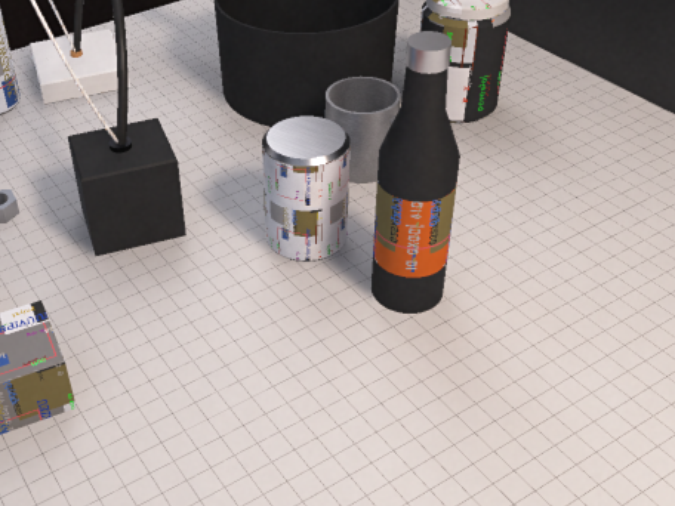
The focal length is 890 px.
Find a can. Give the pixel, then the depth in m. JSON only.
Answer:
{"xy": [305, 187], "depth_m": 0.736}

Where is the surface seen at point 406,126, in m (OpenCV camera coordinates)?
(0.049, -0.091, 0.649)

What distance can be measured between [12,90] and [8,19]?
0.478 m

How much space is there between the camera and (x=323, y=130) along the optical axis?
0.755m

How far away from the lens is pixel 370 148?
2.823 feet

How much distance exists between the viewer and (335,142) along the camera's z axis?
29.19 inches

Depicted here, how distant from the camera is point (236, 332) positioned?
725mm

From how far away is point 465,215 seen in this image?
0.849 m

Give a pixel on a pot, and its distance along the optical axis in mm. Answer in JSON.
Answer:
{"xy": [290, 3], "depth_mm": 1064}

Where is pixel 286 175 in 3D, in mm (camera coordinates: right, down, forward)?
(-42, -64, 732)

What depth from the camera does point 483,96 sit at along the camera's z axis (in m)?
0.951

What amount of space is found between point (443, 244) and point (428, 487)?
0.625 ft

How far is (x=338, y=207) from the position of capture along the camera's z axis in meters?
0.766

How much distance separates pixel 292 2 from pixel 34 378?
0.613 meters

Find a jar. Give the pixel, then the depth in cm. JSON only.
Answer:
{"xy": [472, 40], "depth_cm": 90.3}

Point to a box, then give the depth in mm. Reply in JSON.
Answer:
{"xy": [6, 372], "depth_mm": 615}

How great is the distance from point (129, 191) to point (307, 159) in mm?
162

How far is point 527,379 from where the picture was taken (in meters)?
0.696
